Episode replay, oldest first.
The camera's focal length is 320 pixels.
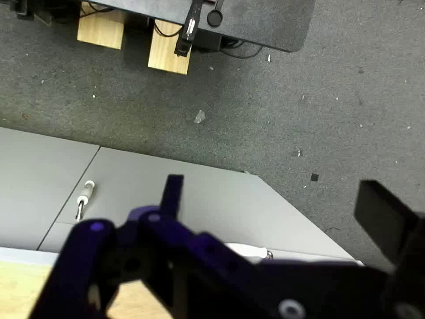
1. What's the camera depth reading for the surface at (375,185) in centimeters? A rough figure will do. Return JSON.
{"result_cm": 15}
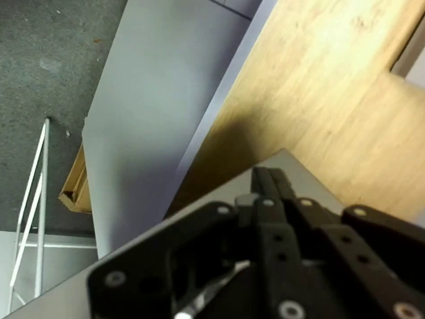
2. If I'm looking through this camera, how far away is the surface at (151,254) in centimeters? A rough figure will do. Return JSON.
{"result_cm": 10}
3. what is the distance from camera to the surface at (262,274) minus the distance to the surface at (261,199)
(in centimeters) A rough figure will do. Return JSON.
{"result_cm": -5}
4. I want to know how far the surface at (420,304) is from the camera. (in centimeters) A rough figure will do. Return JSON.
{"result_cm": 7}
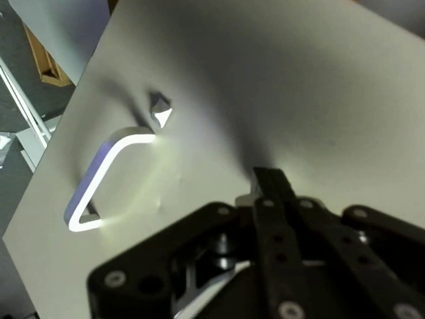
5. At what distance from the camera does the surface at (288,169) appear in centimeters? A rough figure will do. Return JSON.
{"result_cm": 18}
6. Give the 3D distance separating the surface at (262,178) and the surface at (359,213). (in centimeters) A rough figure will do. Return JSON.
{"result_cm": 5}
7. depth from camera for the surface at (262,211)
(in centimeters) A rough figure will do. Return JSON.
{"result_cm": 12}
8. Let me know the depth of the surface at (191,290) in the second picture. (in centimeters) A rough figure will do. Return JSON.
{"result_cm": 11}
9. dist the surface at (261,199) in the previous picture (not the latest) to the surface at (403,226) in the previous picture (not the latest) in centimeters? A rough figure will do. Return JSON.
{"result_cm": 5}
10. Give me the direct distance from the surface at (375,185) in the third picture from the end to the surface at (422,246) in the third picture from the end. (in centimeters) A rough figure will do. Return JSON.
{"result_cm": 6}
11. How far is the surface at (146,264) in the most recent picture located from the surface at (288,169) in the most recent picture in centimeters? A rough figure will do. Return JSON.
{"result_cm": 11}
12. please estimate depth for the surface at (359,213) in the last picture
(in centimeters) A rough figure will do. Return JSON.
{"result_cm": 12}
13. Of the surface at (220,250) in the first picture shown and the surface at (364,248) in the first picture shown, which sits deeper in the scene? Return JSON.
{"result": "surface at (364,248) in the first picture shown"}
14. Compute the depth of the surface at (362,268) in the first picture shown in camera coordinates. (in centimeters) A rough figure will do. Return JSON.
{"result_cm": 10}
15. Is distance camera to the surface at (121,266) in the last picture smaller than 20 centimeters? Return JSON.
{"result": true}
